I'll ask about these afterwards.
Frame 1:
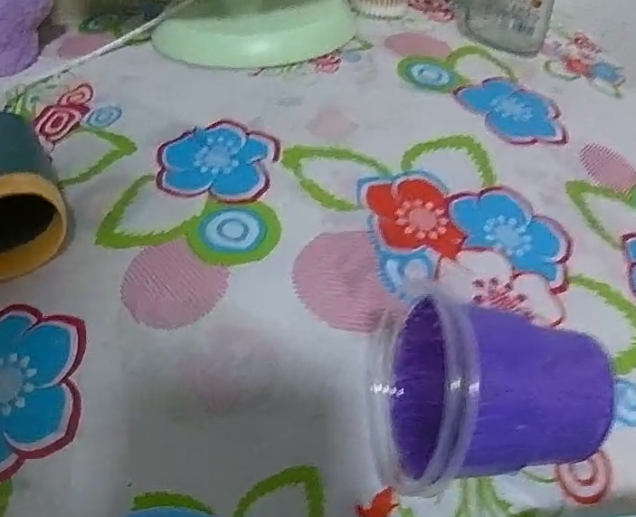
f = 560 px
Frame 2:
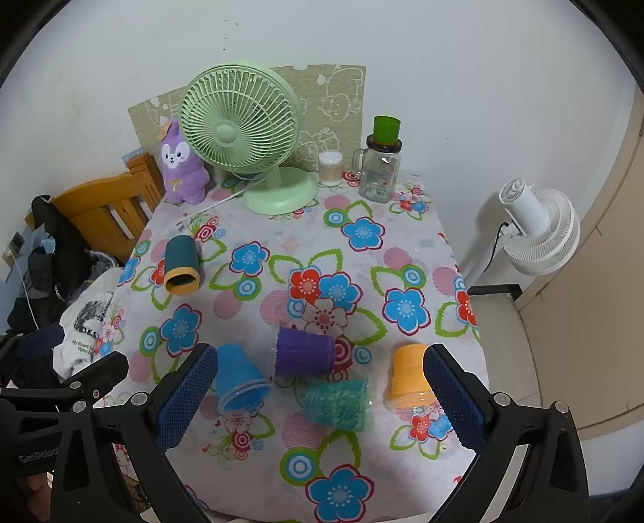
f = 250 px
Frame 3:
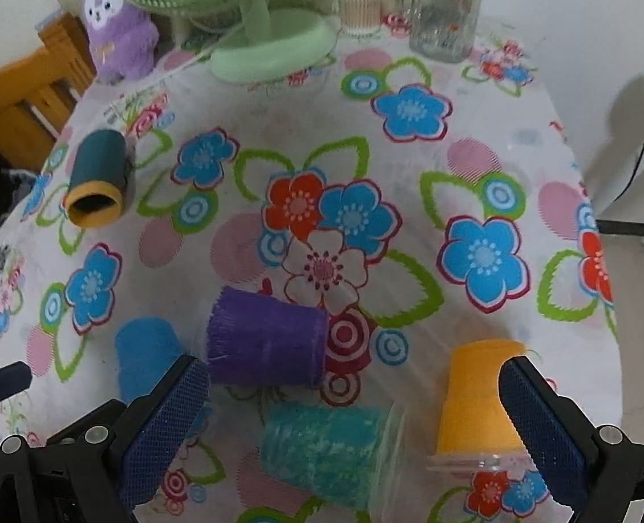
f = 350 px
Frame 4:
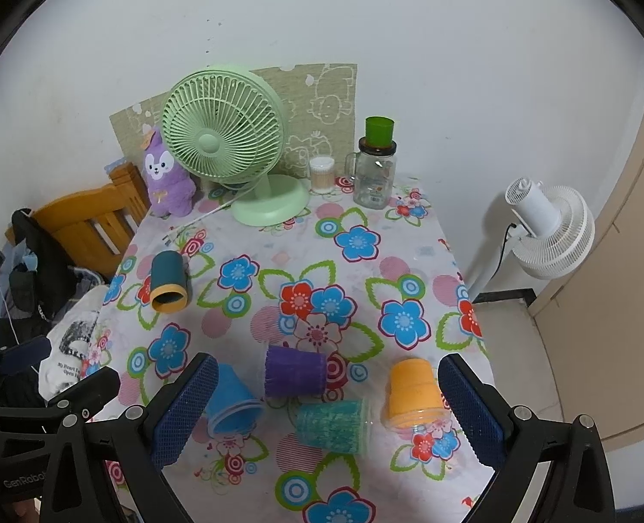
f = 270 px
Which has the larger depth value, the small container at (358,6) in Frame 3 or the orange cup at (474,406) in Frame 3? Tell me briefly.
I think the small container.
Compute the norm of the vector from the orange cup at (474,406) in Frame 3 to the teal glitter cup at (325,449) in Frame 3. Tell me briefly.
That's roughly 0.087 m.
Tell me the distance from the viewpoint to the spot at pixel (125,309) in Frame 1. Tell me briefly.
0.257 m.
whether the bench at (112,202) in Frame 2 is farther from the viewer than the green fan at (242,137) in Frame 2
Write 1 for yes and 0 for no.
1
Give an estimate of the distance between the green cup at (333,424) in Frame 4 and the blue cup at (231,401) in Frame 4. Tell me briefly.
About 0.113 m.
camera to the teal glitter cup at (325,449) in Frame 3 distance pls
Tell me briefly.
0.170 m or so.
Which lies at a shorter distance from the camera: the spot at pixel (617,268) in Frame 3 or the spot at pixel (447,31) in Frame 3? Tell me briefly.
The spot at pixel (447,31) in Frame 3 is the nearer one.
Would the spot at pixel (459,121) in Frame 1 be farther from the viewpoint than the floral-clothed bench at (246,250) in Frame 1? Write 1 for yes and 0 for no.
1
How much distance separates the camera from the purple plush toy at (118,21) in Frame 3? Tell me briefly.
Approximately 0.353 m.
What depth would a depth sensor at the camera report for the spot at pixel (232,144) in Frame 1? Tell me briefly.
0.343 m or so.
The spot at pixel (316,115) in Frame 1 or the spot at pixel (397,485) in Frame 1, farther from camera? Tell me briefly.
The spot at pixel (316,115) in Frame 1 is further away.
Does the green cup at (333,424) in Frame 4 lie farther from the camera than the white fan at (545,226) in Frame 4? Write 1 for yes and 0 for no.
0
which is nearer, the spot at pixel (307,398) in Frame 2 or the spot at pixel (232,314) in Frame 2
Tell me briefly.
The spot at pixel (307,398) in Frame 2 is closer.
